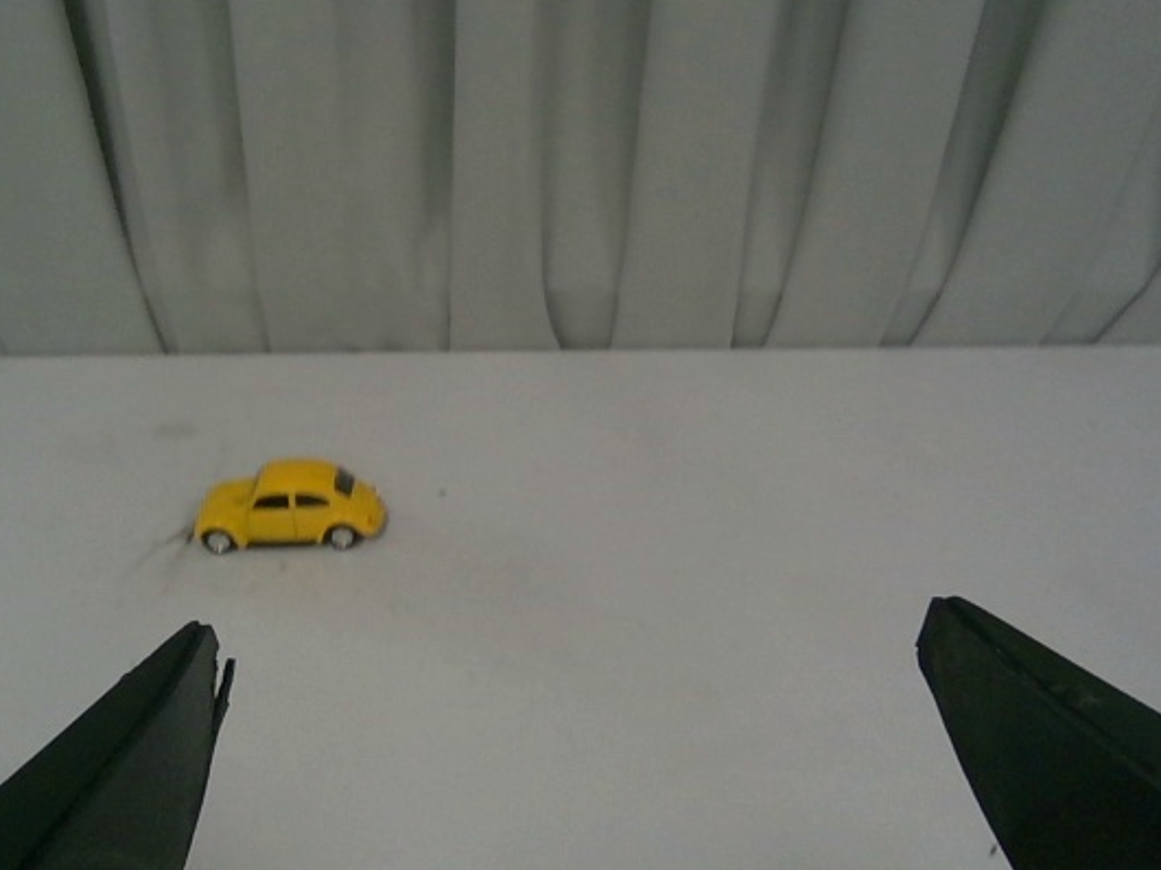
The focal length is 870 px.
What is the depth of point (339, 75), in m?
0.566
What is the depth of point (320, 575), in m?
0.502
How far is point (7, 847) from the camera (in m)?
0.067
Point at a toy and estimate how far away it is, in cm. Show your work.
Location: (300, 499)
Endpoints: (201, 508), (382, 502)
Size in the image = sqrt((382 - 201)^2 + (508 - 502)^2) = 181 px
Real size ≈ 10.6 cm
Distance = focal length * real size / size in the image = 870 * 10.6 / 181 = 51.0 cm
